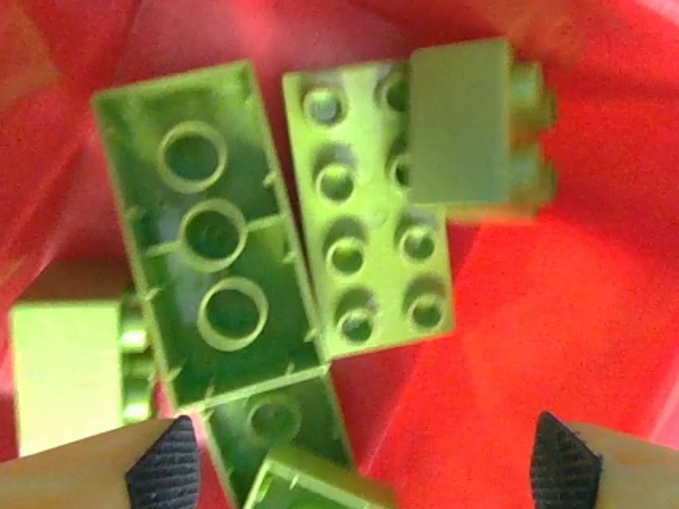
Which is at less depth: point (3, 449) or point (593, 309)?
point (593, 309)
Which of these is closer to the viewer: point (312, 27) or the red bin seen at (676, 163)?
the red bin seen at (676, 163)
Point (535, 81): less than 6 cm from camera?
no
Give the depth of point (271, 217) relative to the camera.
about 12.4 cm
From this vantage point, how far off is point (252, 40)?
about 14.1 cm
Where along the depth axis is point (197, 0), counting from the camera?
about 13.7 cm
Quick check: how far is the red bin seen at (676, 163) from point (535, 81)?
about 3.0 cm
